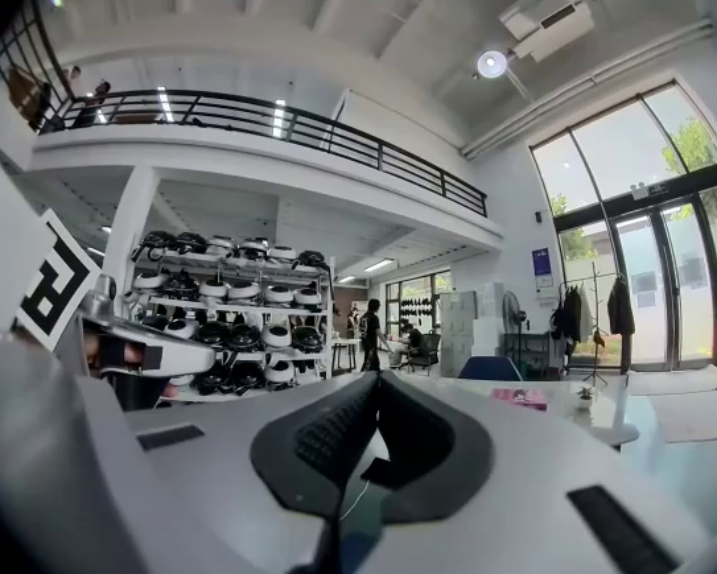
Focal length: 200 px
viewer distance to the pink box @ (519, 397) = 0.64m.
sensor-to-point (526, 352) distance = 2.70m.
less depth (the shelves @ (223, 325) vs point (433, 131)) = The shelves @ (223, 325).
